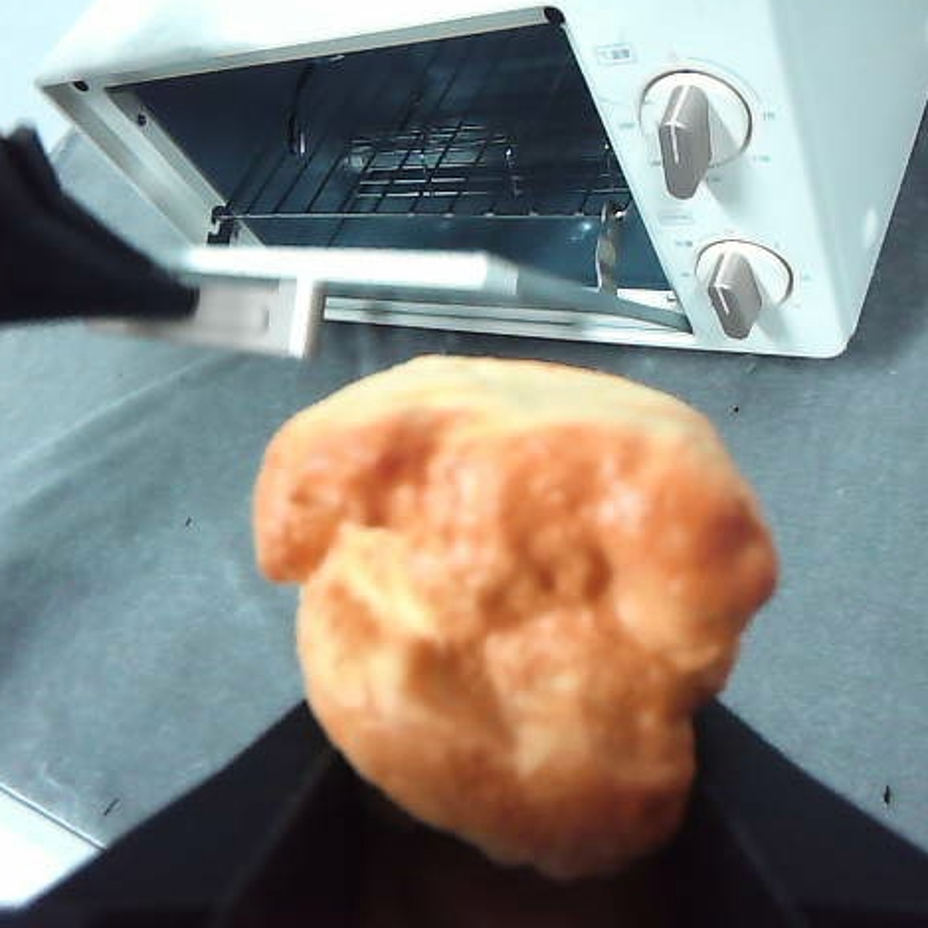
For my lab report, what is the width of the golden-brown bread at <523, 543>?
about 46 millimetres
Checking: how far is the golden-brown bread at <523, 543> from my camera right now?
about 75 millimetres
